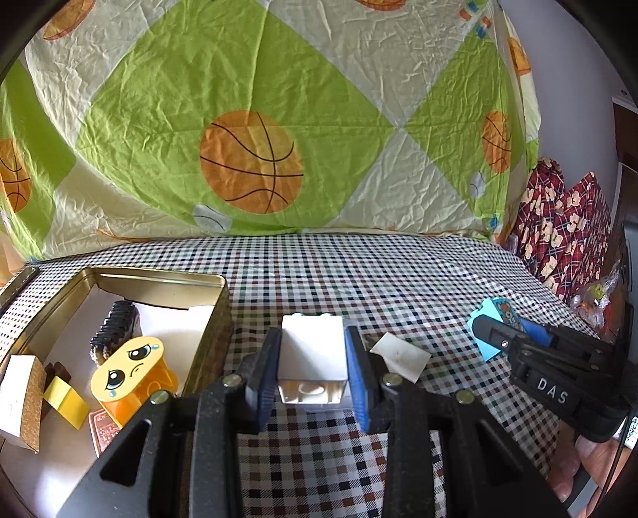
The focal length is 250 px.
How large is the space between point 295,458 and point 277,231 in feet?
1.126

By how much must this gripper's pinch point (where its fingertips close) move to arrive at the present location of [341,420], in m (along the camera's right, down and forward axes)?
(0.021, 0.072, 0.021)

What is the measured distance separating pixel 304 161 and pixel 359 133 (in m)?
0.100

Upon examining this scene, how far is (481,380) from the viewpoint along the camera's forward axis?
6.97 inches

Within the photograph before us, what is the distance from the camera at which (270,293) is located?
0.278m

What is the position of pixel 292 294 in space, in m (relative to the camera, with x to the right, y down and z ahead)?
(-0.022, 0.025, 0.282)

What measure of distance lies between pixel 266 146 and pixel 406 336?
0.306m

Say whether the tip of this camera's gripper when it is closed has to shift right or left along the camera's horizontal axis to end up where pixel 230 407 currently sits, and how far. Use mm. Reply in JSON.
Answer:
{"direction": "left", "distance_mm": 26}

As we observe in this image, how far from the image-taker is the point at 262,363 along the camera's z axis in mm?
89

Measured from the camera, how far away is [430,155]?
383 mm

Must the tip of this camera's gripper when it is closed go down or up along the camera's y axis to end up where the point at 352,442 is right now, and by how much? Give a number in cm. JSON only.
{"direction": "down", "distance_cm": 8.2}

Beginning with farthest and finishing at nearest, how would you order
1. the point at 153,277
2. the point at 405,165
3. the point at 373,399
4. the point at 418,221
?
the point at 418,221 > the point at 405,165 > the point at 153,277 > the point at 373,399

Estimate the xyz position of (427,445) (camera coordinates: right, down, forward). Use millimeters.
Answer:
(30, 45, 47)

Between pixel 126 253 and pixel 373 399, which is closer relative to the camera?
pixel 373 399

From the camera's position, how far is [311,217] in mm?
397

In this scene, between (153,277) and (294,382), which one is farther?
(153,277)

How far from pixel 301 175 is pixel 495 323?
318mm

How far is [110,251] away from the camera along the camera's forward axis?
326 millimetres

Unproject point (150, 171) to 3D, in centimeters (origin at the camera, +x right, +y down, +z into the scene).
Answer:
(-24.1, -15.0, 28.3)

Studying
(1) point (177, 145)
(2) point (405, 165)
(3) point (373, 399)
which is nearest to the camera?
(3) point (373, 399)

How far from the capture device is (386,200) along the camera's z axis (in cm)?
41.1

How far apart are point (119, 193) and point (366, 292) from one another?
0.410m

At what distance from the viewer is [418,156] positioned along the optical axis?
1.245 feet

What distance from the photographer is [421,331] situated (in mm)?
239

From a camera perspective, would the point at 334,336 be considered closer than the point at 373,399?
No

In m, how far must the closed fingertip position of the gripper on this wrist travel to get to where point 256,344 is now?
0.097

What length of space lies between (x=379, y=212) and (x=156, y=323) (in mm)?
390
